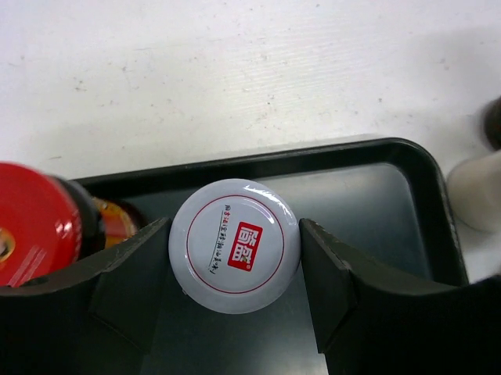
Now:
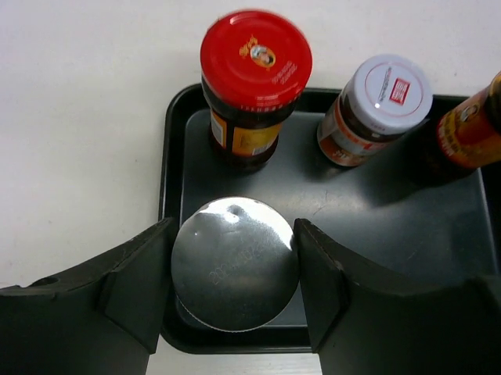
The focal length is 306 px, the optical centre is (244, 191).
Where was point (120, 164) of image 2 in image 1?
out of view
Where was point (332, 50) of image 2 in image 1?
[220, 97]
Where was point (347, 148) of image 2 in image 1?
hidden
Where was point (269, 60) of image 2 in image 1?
[4, 250]
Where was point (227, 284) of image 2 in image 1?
out of view
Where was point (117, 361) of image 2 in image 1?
on the gripper
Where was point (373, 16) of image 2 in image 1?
[269, 41]
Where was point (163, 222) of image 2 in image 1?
on the gripper
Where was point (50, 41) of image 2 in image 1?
out of view
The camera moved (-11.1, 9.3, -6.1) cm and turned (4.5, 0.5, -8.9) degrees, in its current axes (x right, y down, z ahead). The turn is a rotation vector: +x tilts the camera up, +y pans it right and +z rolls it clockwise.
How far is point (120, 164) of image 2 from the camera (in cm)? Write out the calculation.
Same point in image 1: out of view, so can't triangulate
Depth by eye ≈ 29.3 cm
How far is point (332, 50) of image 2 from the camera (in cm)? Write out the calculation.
Same point in image 1: (220, 97)
Lens distortion: small
Corrected for the turn = (220, 97) rotated by (-4.5, -0.5, 8.9) degrees = (231, 120)
Shift in x = 231 − 332 = -101 px
Pixels from centre = 231 − 244 = -13 px
Depth = (focal length × move right − pixels from centre × move ahead) / shift = (306 × (-11.1) − (-13) × (-6.1)) / (-101) = (-3396.6 − 79.3) / (-101) = -3475.9 / (-101) = 34.4 cm
